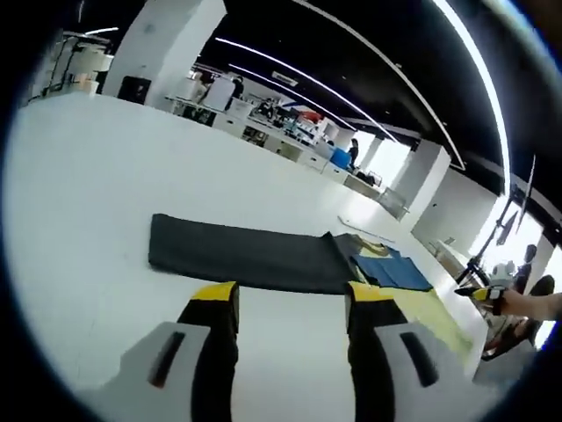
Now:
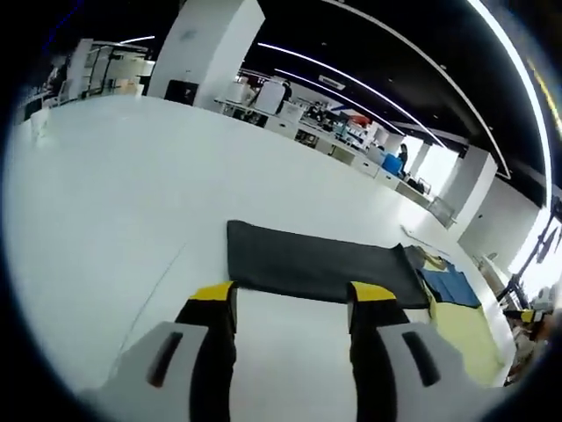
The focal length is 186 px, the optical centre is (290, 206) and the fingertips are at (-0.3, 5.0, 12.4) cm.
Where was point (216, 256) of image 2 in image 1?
[139, 248]
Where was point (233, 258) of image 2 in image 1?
[154, 248]
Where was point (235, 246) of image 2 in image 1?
[157, 238]
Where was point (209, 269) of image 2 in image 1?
[130, 260]
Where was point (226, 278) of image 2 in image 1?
[149, 267]
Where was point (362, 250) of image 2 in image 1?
[286, 239]
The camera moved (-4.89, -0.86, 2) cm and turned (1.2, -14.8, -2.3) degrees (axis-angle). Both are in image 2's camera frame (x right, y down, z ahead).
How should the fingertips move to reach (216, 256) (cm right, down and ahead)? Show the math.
In image 1: (139, 248)
Lens distortion: too large to triangulate
Depth by eye ~ 17.0 cm
Right of the camera ~ -7.3 cm
Down from the camera ~ 5.0 cm
Offset = (right, down, depth) - fingertips = (-7.3, 5.0, 17.0) - (-0.3, 5.0, 12.4) = (-7.0, 0.0, 4.6) cm
Would the fingertips close on that exact spot? no
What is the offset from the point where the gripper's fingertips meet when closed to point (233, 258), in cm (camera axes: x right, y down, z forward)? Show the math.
In image 1: (154, 248)
Lens distortion: too large to triangulate
Depth by eye ~ 17.8 cm
Right of the camera ~ -5.8 cm
Down from the camera ~ 5.3 cm
Offset = (right, down, depth) - fingertips = (-5.8, 5.3, 17.8) - (-0.3, 5.0, 12.4) = (-5.5, 0.3, 5.4) cm
Would the fingertips close on that exact spot? no
